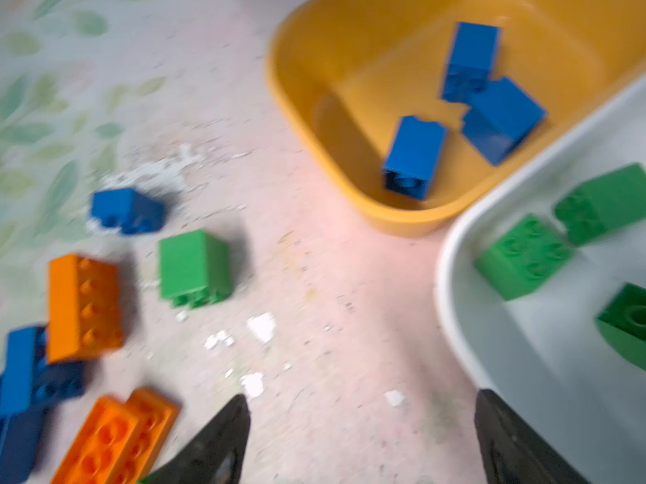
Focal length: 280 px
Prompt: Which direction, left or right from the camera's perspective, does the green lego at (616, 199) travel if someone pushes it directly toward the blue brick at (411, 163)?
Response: Left.

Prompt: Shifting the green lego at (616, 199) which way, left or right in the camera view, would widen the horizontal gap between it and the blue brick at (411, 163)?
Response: Right.

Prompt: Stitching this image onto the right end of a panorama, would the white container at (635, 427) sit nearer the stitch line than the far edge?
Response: No.

